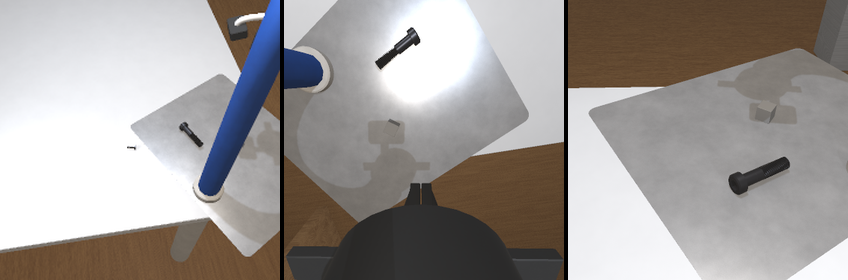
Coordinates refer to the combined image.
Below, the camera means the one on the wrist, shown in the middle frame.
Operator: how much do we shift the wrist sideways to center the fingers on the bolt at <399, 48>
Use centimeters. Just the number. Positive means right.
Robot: -4.1
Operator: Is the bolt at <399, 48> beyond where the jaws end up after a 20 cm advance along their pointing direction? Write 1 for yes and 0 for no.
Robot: 1
